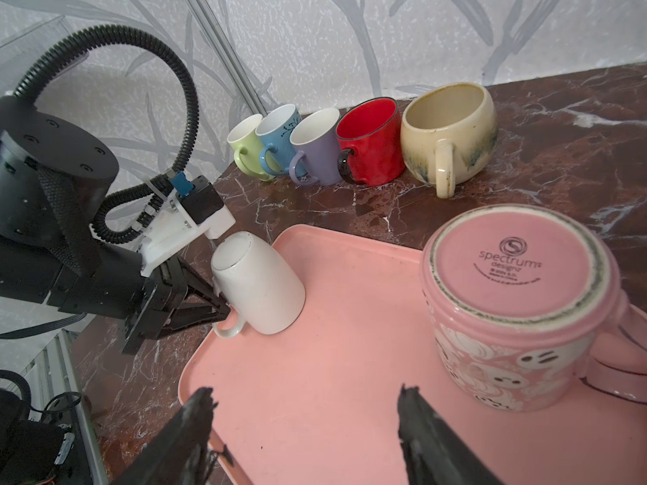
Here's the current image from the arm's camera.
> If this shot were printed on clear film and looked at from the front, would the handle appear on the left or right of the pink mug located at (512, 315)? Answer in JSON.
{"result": "left"}
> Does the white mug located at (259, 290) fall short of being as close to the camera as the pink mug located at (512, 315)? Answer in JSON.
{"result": "yes"}
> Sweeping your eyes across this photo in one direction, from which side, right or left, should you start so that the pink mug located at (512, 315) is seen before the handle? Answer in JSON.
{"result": "right"}
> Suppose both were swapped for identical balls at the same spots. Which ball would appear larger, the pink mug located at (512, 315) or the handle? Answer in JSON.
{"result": "the pink mug"}
